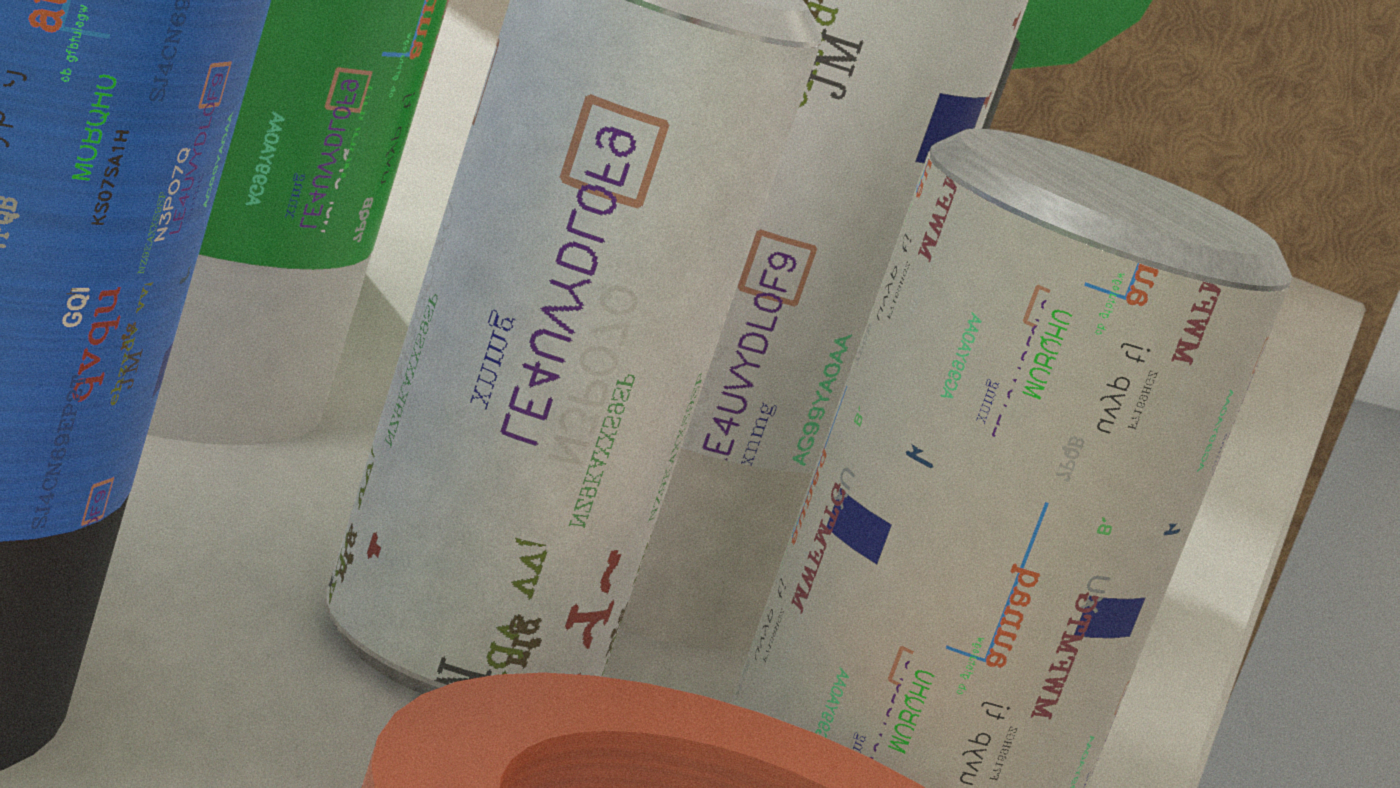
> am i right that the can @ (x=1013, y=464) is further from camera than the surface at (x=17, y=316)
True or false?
True.
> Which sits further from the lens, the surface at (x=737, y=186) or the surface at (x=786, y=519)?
surface at (x=786, y=519)
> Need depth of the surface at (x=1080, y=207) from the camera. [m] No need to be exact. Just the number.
0.45
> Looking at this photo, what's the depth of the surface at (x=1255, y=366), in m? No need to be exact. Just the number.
0.47
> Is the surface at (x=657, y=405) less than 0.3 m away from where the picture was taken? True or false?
False.
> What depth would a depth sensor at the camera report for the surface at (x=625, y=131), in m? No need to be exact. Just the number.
0.45
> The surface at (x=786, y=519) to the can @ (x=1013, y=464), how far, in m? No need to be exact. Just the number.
0.10
